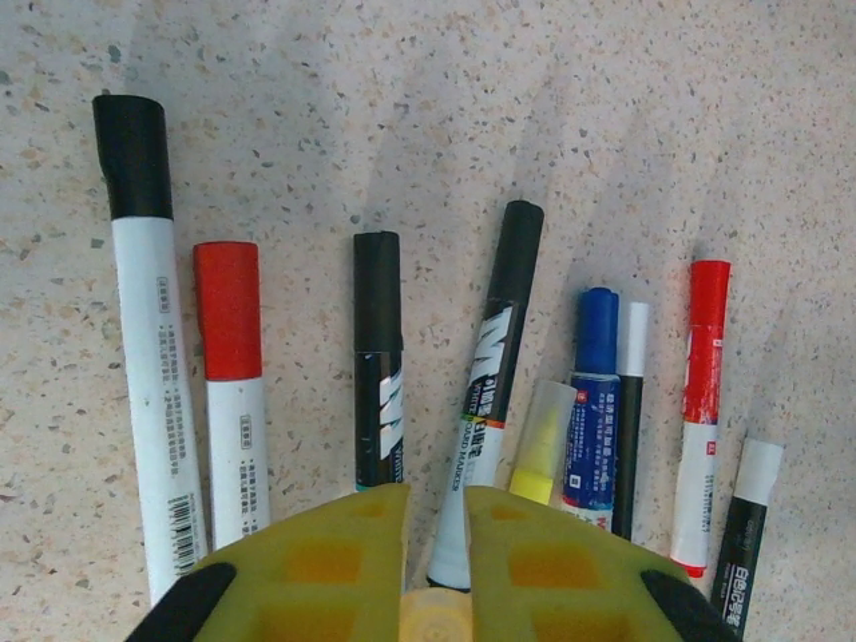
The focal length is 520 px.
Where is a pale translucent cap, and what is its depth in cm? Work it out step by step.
Position in the image: (763, 455)
Opposite edges: (750, 500), (764, 442)
Apparent size = √((764 - 750)² + (500 - 442)²) = 60 px
Physical size ≈ 3.0 cm
Depth = focal length × physical size / apparent size = 520 × 3.0 / 60 = 26.0 cm
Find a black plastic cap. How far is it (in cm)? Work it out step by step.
Position in the image: (129, 121)
Opposite edges: (127, 96), (137, 216)
Apparent size = √((137 - 127)² + (216 - 96)²) = 120 px
Physical size ≈ 3.0 cm
Depth = focal length × physical size / apparent size = 520 × 3.0 / 120 = 13.0 cm
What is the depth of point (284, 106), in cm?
16.2
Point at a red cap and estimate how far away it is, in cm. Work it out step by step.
Position in the image: (224, 264)
Opposite edges: (225, 242), (230, 379)
Apparent size = √((230 - 225)² + (379 - 242)²) = 137 px
Physical size ≈ 3.7 cm
Depth = focal length × physical size / apparent size = 520 × 3.7 / 137 = 14.0 cm
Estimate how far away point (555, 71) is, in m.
0.212
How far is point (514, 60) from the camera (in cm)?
20.2
